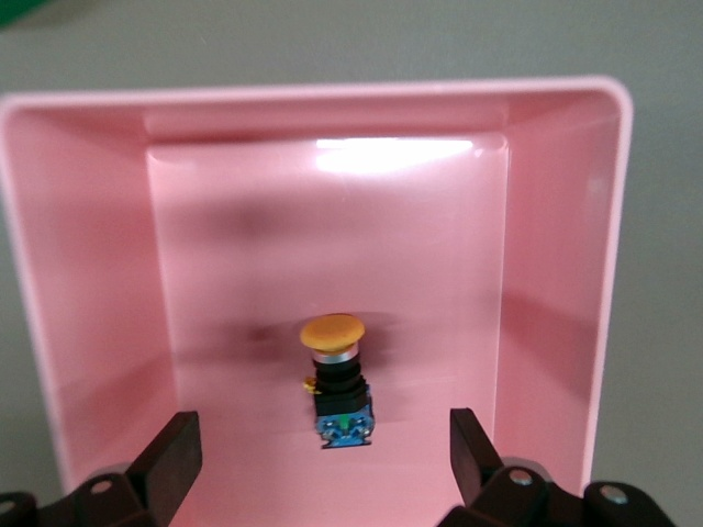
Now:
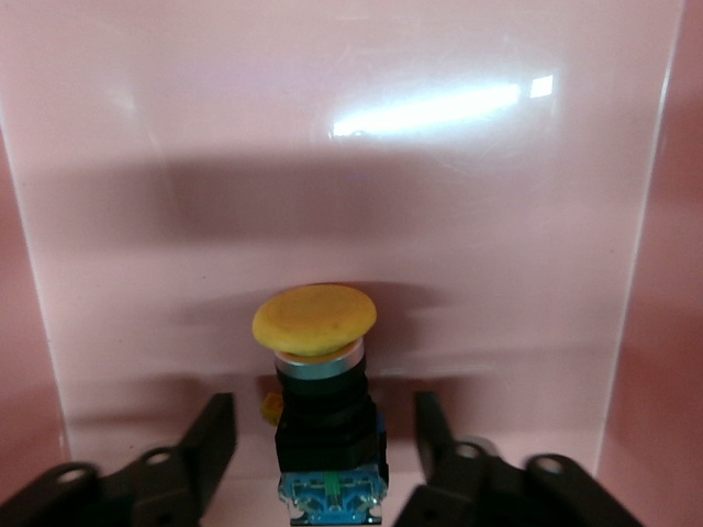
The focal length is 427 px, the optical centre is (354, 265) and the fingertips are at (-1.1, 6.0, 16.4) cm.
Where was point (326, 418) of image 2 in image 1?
[340, 385]
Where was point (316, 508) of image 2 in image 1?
[336, 437]
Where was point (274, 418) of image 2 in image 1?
[312, 388]
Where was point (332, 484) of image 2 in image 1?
[344, 422]
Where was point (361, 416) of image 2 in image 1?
[359, 383]
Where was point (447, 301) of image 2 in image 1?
[402, 320]
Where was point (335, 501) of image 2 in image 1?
[346, 432]
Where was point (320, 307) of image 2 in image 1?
[335, 326]
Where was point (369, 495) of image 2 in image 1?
[364, 428]
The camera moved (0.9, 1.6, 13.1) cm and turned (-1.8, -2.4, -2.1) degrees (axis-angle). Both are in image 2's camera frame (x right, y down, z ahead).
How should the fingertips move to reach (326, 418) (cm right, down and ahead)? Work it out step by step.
Match in image 1: (340, 385)
Lens distortion: small
Corrected for the turn = (340, 385) rotated by (1.8, 2.4, 2.1) degrees = (354, 370)
Shift in y = 370 − 418 = -48 px
Pixels from centre = 370 − 265 = 105 px
Depth = (focal length × move down − pixels from centre × move ahead) ÷ shift = (427 × 1.6 − 105 × 13.1) ÷ (-48) = (683.2 − 1375.5) ÷ (-48) = -692.3 ÷ (-48) = 14.4 cm
Right of the camera = (x − centre x) × depth ÷ focal length = (326 − 354) × 14.4 ÷ 427 = -0.9 cm
Down from the camera = (y − centre y) × depth ÷ focal length = (418 − 265) × 14.4 ÷ 427 = 5.2 cm
From the fingertips = (right, down, depth) − fingertips = (-0.9, 5.2, 14.4) − (-1.1, 6.0, 16.4) = (0.2, -0.8, -2.0) cm
Between the fingers? yes
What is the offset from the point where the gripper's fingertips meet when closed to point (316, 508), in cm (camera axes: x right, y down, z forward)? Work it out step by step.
Match in image 1: (336, 437)
Lens distortion: small
Corrected for the turn = (336, 437) rotated by (1.8, 2.4, 2.1) degrees = (348, 421)
Shift in y = 421 − 508 = -87 px
Pixels from centre = 421 − 265 = 156 px
Depth = (focal length × move down − pixels from centre × move ahead) ÷ shift = (427 × 1.6 − 156 × 13.1) ÷ (-87) = (683.2 − 2043.6) ÷ (-87) = -1360.4 ÷ (-87) = 15.6 cm
Right of the camera = (x − centre x) × depth ÷ focal length = (316 − 354) × 15.6 ÷ 427 = -1.4 cm
Down from the camera = (y − centre y) × depth ÷ focal length = (508 − 265) × 15.6 ÷ 427 = 8.9 cm
From the fingertips = (right, down, depth) − fingertips = (-1.4, 8.9, 15.6) − (-1.1, 6.0, 16.4) = (-0.3, 2.9, -0.8) cm
Between the fingers? no
